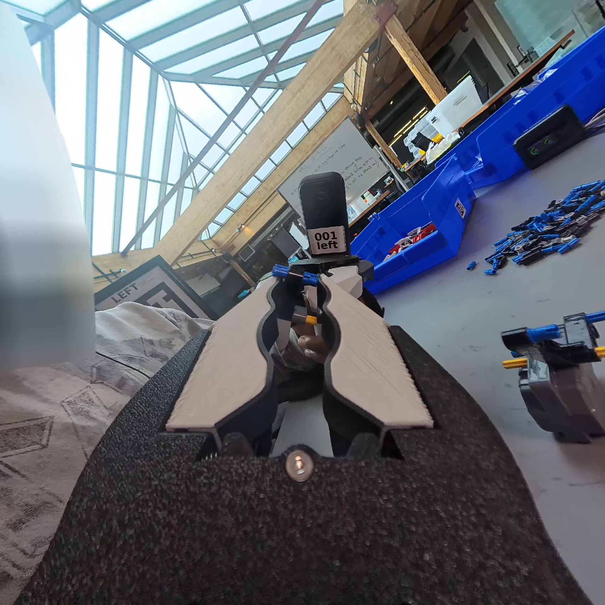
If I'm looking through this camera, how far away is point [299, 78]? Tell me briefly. Estimated at 448 centimeters.
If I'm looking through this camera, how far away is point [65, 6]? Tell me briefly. Estimated at 313 centimeters.
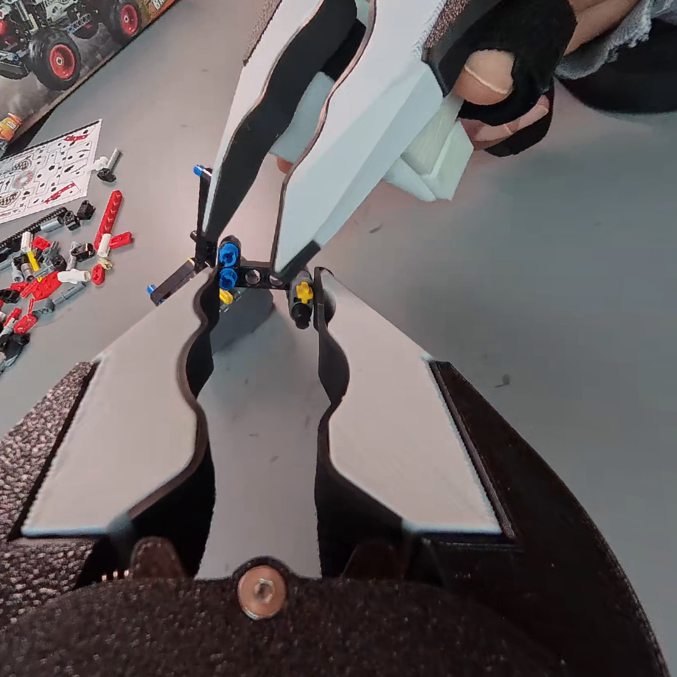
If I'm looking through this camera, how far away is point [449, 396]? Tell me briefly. Estimated at 9 centimeters.
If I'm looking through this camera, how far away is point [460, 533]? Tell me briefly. Estimated at 7 centimeters.
